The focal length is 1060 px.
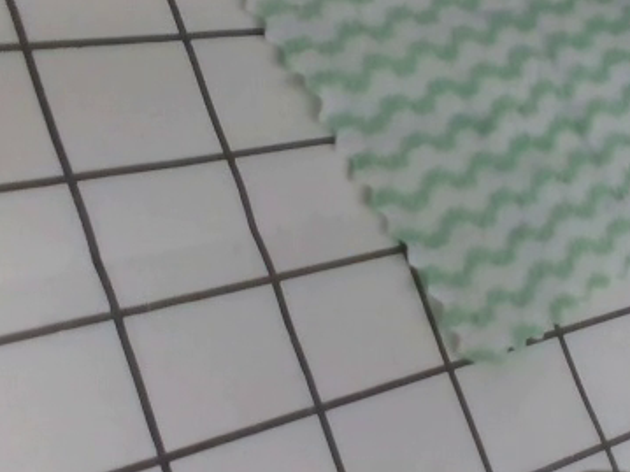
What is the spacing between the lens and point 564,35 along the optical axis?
400mm

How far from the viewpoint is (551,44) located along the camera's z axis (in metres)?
0.395

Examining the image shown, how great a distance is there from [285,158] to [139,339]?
7.6 cm

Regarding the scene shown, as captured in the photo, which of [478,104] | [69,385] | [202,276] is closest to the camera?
[69,385]

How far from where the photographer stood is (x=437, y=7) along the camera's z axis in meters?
0.375

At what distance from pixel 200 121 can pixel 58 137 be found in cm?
4.3

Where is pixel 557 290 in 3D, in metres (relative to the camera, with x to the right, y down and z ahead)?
(0.081, 0.018, 0.352)

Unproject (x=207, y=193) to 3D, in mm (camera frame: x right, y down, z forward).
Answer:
(-31, -12, 307)

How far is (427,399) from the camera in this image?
312 mm

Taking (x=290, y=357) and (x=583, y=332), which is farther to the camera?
(x=583, y=332)

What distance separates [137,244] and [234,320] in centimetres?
3.3

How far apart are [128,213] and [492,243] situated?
12.1 cm

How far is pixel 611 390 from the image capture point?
1.133 feet

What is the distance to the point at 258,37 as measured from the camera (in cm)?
33.7

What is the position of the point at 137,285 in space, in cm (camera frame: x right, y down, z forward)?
(-4.7, 1.3, 28.7)

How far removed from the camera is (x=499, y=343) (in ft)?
1.090

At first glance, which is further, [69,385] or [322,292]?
[322,292]

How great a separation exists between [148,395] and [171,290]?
0.030 meters

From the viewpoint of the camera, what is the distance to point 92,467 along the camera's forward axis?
0.862 feet

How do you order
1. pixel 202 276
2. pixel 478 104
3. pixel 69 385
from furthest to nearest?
pixel 478 104, pixel 202 276, pixel 69 385

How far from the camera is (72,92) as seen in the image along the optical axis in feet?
0.985

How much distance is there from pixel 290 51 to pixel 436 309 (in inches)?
3.69
